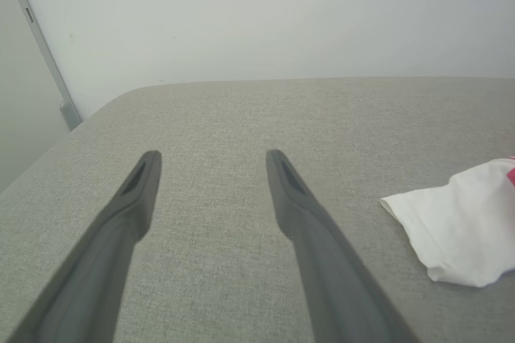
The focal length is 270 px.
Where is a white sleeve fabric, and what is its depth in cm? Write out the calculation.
Pixel: (476, 232)
Opposite edges: (453, 176), (490, 283)
Span in the image = √((490 - 453)² + (283 - 176)²) = 113 px
Physical span ≈ 8.0 cm
Depth = focal length × physical span / span in the image = 270 × 8.0 / 113 = 19.1 cm
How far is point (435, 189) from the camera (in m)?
0.211
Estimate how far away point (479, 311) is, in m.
0.153
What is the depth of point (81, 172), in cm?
32.2
